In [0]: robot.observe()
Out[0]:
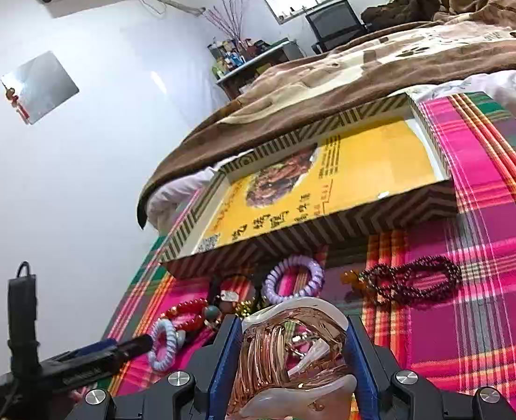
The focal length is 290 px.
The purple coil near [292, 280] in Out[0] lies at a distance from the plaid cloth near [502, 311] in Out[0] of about 0.167m.
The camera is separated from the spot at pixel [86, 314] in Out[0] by 1.173m.
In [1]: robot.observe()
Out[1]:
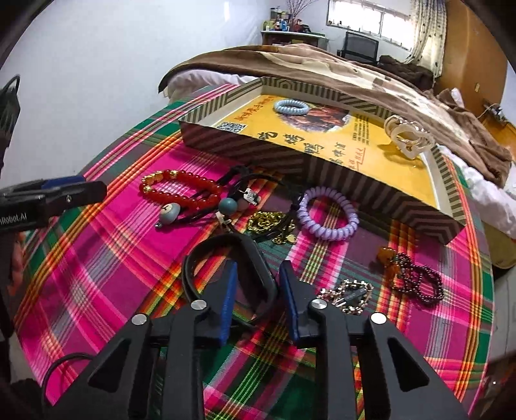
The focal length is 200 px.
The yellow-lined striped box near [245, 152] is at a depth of 0.184m.
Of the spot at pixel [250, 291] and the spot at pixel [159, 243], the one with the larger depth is the spot at pixel [159, 243].
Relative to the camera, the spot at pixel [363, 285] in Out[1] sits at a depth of 0.119m.
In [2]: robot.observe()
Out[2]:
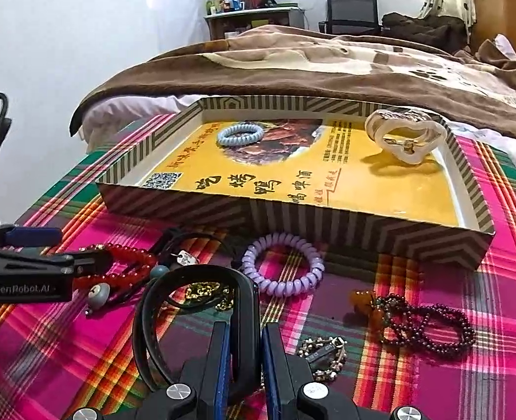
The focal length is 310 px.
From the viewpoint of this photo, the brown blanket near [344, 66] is 0.866m away.
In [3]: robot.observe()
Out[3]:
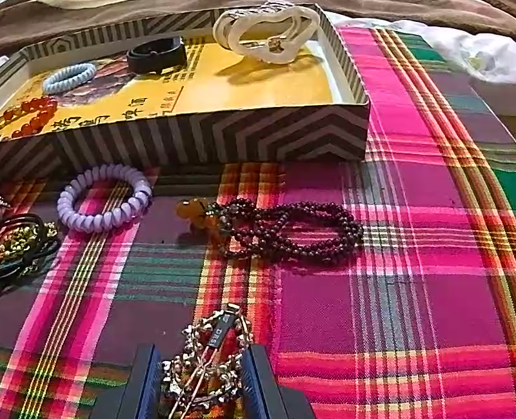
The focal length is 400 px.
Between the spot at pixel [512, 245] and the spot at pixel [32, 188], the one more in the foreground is the spot at pixel [512, 245].
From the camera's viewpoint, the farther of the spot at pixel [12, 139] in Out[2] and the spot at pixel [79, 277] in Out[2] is the spot at pixel [12, 139] in Out[2].
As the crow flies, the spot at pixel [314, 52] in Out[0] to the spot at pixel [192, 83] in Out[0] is 1.168m.
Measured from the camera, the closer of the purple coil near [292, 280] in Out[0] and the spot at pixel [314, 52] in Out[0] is the purple coil near [292, 280] in Out[0].
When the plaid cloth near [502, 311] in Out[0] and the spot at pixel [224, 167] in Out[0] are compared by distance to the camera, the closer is the plaid cloth near [502, 311] in Out[0].
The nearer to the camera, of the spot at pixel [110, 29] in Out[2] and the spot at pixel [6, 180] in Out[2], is the spot at pixel [6, 180] in Out[2].
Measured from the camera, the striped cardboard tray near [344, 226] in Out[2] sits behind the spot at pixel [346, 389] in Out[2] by 0.065m.
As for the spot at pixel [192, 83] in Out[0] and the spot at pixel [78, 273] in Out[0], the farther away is the spot at pixel [192, 83] in Out[0].
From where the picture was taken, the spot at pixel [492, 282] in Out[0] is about 0.129m away.
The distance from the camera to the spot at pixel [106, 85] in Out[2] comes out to 0.758m.
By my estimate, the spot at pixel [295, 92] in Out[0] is 0.993m from the camera.
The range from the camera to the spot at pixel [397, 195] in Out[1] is 0.133m.
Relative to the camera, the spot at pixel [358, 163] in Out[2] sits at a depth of 0.292m.
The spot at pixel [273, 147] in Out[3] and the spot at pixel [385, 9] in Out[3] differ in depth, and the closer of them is the spot at pixel [273, 147] in Out[3].
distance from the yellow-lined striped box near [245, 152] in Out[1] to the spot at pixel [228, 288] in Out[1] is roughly 0.135m
